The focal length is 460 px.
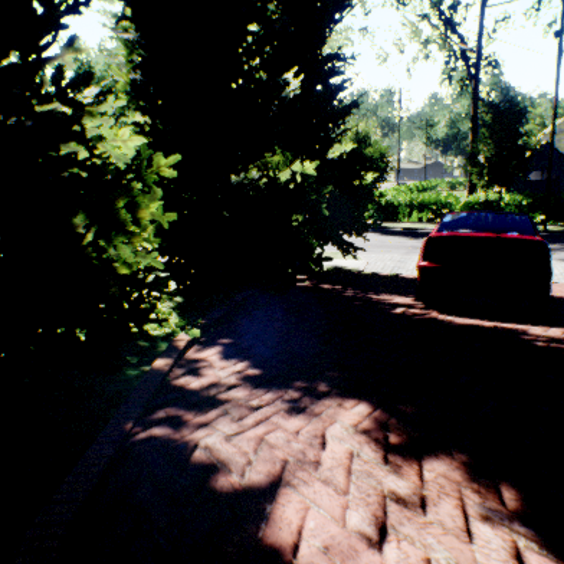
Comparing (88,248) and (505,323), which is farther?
(505,323)

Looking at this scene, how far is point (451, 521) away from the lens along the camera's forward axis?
225 centimetres

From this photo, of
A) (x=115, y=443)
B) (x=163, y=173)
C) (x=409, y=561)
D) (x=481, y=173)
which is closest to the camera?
(x=409, y=561)

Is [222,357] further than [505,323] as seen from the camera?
No

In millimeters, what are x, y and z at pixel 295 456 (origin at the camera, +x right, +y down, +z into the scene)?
(87, 1056, 2824)

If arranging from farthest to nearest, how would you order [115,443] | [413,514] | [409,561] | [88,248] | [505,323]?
[505,323] > [88,248] > [115,443] > [413,514] > [409,561]

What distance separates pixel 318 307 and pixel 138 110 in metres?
4.58

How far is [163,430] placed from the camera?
3220 millimetres

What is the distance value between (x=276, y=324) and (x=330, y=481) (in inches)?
144

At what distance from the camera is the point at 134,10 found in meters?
7.71

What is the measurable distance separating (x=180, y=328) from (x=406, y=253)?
47.8 ft

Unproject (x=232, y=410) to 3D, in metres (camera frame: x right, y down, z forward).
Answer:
(-0.37, 0.96, 3.50)

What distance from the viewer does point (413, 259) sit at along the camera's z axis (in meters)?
17.4

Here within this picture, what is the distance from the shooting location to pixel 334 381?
158 inches

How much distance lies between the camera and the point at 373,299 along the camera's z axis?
793 cm

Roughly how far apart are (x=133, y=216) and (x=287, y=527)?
3471 mm

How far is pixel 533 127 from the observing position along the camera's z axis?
234ft

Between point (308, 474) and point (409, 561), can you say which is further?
point (308, 474)

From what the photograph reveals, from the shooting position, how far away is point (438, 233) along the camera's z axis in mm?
6915

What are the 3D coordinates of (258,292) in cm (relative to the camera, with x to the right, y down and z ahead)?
(-43, 20, 854)

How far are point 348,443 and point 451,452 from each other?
24.4 inches

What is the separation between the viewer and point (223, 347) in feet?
16.9

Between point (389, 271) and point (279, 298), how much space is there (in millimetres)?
8530
